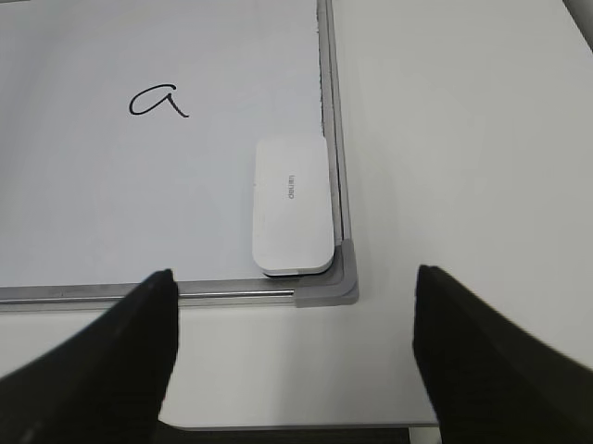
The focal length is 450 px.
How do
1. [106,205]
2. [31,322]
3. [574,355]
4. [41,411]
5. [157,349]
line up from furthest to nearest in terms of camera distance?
1. [106,205]
2. [31,322]
3. [574,355]
4. [157,349]
5. [41,411]

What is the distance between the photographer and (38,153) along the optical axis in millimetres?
444

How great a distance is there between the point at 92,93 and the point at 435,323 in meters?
0.480

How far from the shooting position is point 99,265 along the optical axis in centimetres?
36.5

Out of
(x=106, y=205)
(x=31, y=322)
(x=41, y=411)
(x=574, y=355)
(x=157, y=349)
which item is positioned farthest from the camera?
(x=106, y=205)

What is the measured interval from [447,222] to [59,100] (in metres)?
0.411

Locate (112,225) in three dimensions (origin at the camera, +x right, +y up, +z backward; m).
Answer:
(-0.157, -0.017, -0.387)

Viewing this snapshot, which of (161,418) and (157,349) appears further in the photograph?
(161,418)

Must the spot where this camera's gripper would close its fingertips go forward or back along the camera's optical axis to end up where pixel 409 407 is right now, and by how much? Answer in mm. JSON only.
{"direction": "forward", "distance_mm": 173}

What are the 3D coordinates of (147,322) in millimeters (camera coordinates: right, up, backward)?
(-32, -25, -97)

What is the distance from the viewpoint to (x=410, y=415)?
11.46 inches

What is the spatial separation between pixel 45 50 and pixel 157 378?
0.555 metres

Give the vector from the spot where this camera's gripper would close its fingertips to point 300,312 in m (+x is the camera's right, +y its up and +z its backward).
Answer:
(0.003, -0.053, -0.213)

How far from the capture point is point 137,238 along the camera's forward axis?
1.234 ft

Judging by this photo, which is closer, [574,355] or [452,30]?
[574,355]

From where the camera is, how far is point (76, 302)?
0.345m

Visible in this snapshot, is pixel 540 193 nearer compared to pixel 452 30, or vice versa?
pixel 540 193

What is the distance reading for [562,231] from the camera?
352mm

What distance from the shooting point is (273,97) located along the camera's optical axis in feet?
1.500

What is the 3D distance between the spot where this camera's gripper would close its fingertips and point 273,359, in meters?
0.213

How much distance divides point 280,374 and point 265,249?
0.292 feet

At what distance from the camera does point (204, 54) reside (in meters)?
0.508

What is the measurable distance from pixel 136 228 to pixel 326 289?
0.557 feet

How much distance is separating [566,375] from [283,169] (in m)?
0.332

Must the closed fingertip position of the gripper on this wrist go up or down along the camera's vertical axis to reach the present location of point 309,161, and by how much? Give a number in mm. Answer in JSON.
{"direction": "up", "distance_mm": 64}

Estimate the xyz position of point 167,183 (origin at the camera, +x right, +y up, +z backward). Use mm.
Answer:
(-117, 19, -407)

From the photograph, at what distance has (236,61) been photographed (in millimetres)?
495
